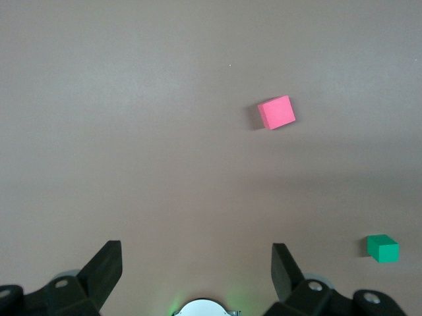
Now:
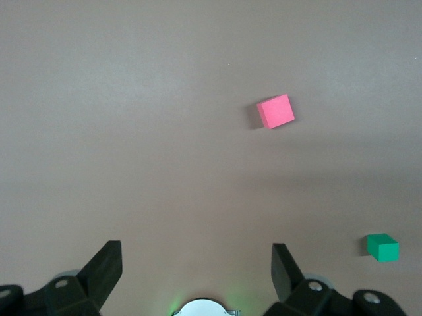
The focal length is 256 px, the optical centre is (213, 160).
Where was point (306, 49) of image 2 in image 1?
[307, 50]
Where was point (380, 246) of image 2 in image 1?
[380, 247]
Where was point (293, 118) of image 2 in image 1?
[293, 119]
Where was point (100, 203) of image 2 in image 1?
[101, 203]
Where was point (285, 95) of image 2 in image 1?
[286, 96]
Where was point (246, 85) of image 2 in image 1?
[247, 86]
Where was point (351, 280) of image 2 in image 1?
[351, 281]
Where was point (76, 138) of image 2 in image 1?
[78, 138]
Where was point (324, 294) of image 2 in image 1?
on the gripper
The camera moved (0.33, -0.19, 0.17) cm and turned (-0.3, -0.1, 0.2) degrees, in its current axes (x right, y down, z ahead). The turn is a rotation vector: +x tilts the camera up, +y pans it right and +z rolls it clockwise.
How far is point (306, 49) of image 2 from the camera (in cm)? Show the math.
Same point in image 1: (307, 50)
Lens distortion: small
With the camera's turn undone = (307, 50) rotated by (0.3, 0.1, -0.2) degrees = (307, 48)
Disparity in x = 307 - 306 = 1 px, too small to triangulate
Estimated depth ≈ 58.3 cm
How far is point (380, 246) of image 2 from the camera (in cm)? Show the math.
Same point in image 1: (380, 247)
Lens distortion: small
With the camera's turn undone = (380, 247) rotated by (0.3, 0.1, -0.2) degrees = (381, 245)
Disparity in x = 381 - 380 = 1 px, too small to triangulate
Estimated depth ≈ 63.1 cm
